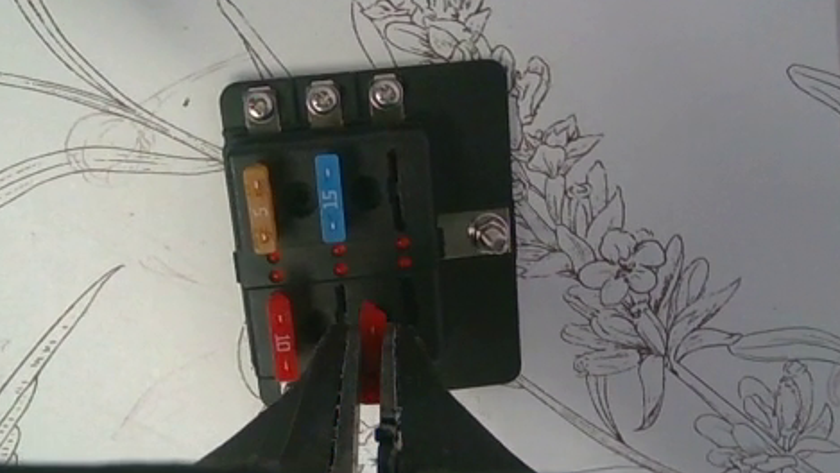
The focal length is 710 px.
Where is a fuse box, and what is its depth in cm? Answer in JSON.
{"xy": [368, 217], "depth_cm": 16.2}
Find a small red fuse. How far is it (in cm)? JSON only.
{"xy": [373, 326], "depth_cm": 13.9}
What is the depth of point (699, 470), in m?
0.206
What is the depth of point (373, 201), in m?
0.162
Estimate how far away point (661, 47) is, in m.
0.178
